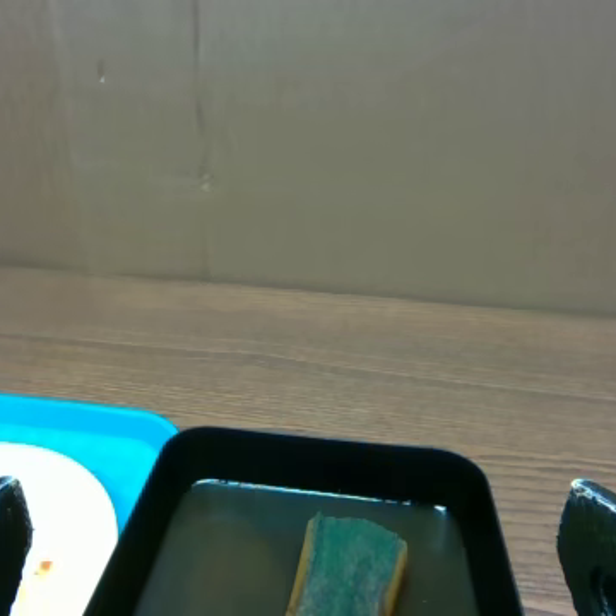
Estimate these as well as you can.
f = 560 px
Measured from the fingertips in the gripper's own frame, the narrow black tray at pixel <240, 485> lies 3.3 cm to the left, 17.6 cm down and 19.8 cm forward.
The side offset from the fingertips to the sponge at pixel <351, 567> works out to 2.9 cm to the right.
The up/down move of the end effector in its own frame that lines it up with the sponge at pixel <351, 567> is 15.7 cm down.
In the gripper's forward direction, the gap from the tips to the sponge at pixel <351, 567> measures 12.1 cm.
